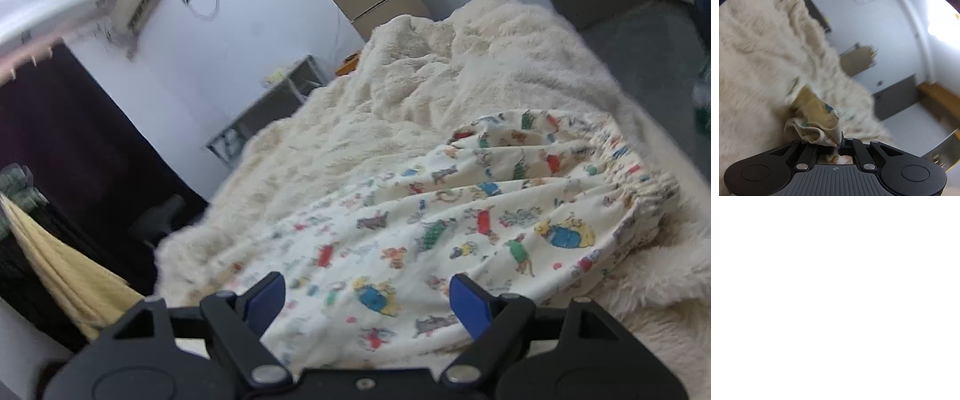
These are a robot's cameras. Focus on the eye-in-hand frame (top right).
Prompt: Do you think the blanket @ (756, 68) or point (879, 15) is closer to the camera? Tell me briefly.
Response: the blanket @ (756, 68)

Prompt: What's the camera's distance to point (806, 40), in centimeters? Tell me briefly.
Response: About 49.4 cm from the camera.

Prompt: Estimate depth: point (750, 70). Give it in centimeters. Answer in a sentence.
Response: It's roughly 14.5 cm from the lens.

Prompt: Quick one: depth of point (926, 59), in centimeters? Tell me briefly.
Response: About 181.6 cm.

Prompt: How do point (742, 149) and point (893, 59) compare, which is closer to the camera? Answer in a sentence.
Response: Pretty sure it's point (742, 149).

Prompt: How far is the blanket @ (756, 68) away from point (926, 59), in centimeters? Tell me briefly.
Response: About 297.5 cm apart.

